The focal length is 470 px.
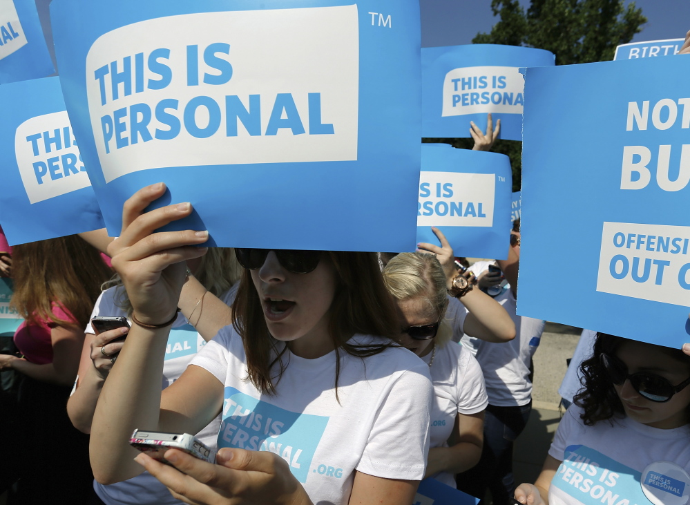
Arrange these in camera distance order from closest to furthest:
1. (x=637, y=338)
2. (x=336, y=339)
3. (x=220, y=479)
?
(x=220, y=479) < (x=637, y=338) < (x=336, y=339)

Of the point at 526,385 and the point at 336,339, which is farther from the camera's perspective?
the point at 526,385

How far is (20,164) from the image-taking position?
182 cm

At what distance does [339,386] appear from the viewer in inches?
56.7

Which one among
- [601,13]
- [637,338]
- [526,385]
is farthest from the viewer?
[601,13]

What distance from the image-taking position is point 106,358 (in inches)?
62.9

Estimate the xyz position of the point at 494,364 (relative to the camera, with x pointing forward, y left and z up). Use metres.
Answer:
(3.33, -1.05, -0.79)

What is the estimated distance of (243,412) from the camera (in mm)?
1497

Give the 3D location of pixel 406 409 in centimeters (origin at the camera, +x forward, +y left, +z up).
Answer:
(138, -18, -46)

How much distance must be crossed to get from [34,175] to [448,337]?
197 centimetres

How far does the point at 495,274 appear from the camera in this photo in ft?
12.0

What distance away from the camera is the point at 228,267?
95.7 inches

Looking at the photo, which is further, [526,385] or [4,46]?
[526,385]

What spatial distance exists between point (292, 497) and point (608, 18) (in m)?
17.9

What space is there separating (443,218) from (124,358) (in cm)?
209

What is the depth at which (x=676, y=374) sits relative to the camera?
151cm

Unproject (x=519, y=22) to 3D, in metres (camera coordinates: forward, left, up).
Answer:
(16.27, -5.97, 7.89)

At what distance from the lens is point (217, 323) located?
6.39 ft

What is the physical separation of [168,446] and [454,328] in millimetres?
2260

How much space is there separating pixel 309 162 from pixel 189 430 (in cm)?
95

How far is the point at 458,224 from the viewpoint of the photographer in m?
2.90

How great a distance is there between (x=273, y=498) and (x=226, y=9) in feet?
3.76

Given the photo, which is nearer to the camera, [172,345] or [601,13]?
[172,345]
